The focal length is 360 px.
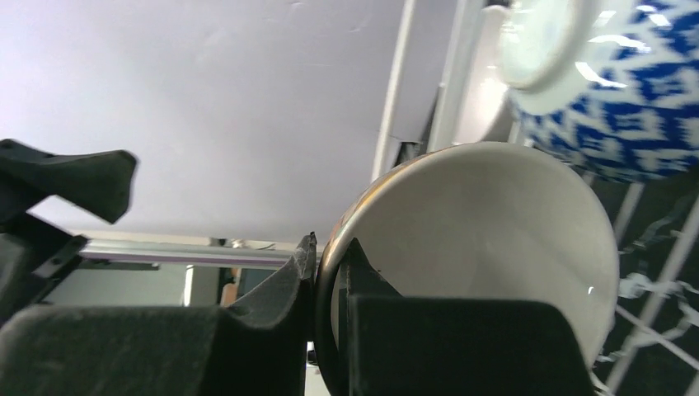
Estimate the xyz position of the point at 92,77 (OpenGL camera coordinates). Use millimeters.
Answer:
(-353, 170, -484)

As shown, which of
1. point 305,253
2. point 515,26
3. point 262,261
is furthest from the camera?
point 262,261

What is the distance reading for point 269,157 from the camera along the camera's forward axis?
1.987 ft

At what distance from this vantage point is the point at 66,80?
0.48m

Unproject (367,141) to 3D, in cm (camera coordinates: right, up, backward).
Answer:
(2.9, 10.0, -59.8)

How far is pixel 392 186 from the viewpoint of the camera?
11.6cm

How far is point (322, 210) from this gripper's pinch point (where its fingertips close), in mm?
561

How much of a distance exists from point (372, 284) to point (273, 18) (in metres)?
0.45

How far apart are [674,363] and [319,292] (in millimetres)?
191

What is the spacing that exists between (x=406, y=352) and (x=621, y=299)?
23.5 centimetres

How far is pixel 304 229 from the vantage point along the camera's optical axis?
2.443 ft

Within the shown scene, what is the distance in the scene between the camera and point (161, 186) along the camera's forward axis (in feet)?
2.06

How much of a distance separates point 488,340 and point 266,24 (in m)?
0.50

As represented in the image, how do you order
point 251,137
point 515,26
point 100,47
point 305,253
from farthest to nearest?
point 251,137, point 100,47, point 515,26, point 305,253

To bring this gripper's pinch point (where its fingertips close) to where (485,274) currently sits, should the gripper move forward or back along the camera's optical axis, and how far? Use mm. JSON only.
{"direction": "forward", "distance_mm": 22}

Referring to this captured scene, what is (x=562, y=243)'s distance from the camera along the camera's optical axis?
144 mm

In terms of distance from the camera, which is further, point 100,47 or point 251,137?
point 251,137

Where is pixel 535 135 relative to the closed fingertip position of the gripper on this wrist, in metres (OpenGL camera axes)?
(0.092, 0.048, -0.013)

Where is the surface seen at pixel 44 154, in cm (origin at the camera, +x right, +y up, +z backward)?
(-23.4, 3.6, -27.1)

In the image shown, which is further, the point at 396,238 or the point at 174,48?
the point at 174,48

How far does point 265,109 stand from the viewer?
1.773 feet

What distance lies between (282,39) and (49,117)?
0.37 m

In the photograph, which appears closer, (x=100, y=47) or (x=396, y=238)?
(x=396, y=238)

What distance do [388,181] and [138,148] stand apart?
0.58 metres

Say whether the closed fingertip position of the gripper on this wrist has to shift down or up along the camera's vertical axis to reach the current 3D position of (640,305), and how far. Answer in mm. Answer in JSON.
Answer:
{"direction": "down", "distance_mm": 39}

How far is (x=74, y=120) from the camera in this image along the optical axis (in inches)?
20.65

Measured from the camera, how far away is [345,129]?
57.9 cm
